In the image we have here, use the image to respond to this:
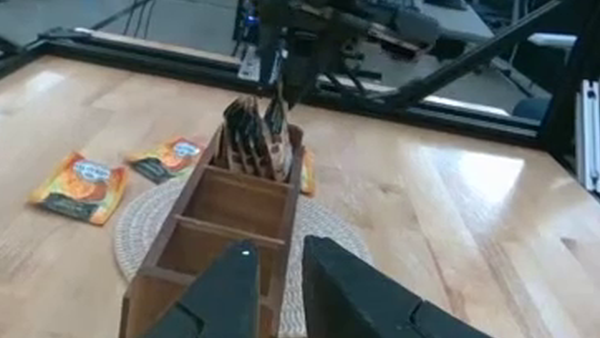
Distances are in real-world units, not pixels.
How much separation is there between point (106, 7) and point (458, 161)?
3673mm

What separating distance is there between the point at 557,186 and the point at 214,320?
0.661 metres

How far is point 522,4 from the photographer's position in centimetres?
323.6

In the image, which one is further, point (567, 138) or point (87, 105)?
point (567, 138)

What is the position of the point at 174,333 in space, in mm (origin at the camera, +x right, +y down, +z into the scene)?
(-16, 20, 65)

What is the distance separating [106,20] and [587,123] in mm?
3356

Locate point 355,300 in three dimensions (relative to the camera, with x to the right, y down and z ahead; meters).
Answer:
(0.007, 0.019, 0.078)

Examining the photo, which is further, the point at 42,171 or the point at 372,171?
the point at 372,171

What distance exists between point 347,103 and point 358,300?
662 millimetres

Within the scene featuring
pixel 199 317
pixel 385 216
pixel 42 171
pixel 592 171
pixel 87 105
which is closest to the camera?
pixel 199 317

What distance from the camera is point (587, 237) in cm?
56.0

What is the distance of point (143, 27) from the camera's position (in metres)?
3.017

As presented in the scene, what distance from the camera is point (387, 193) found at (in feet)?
1.796

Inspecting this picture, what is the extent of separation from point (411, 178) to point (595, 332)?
0.732ft

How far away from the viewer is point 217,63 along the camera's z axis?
0.748m

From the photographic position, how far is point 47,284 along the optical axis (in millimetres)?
327

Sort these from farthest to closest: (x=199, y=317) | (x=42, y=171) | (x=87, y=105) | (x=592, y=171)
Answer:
1. (x=592, y=171)
2. (x=87, y=105)
3. (x=42, y=171)
4. (x=199, y=317)

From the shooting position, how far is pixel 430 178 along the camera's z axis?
1.977ft

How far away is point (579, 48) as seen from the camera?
2.265 ft

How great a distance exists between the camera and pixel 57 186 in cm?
41.9

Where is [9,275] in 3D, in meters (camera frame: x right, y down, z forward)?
(-0.187, 0.069, 0.324)

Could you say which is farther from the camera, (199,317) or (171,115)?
(171,115)

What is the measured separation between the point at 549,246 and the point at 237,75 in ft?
1.376
